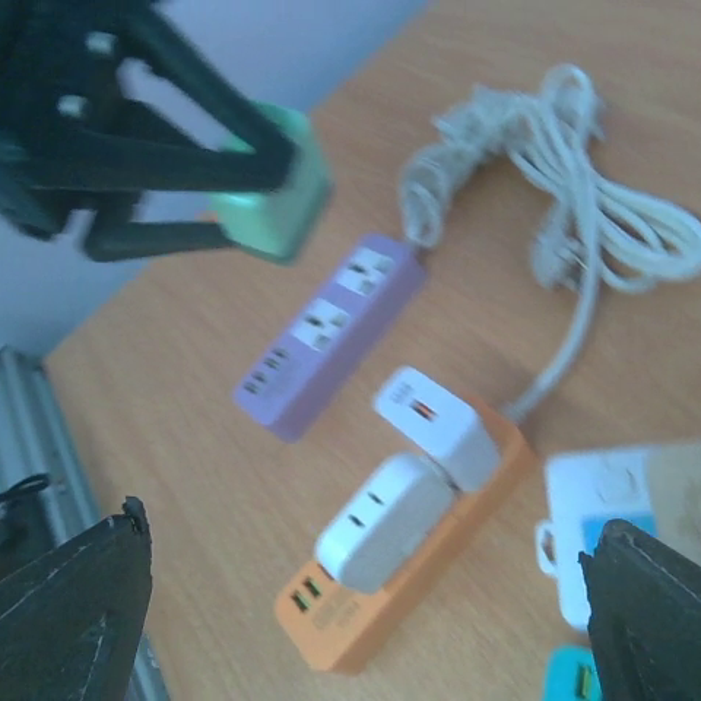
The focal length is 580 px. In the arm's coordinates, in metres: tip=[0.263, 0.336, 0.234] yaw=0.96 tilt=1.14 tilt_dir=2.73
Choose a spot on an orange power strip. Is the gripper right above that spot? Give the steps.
Orange power strip: at (384, 592)
Going straight down, the gripper lands at: (555, 681)
Gap right in the picture ≈ -0.074 m
Gap up in the picture ≈ 0.042 m
Picture right, in the arm's axes = (cos(yaw), sin(yaw)) = (cos(0.96), sin(0.96)) = (0.574, 0.819)
Picture up, in the arm's axes = (-sin(yaw), cos(yaw)) = (-0.819, 0.574)
Move = gap right · picture right + gap up · picture up = -0.074 · (0.574, 0.819) + 0.042 · (-0.819, 0.574) = (-0.077, -0.036) m
New position = tip + move = (0.263, 0.336) + (-0.077, -0.036) = (0.186, 0.300) m
Length of the move = √((-0.077)² + (-0.036)²) = 0.085 m
Lined up (within 0.02 m)? 0.085 ≥ 0.02, so no
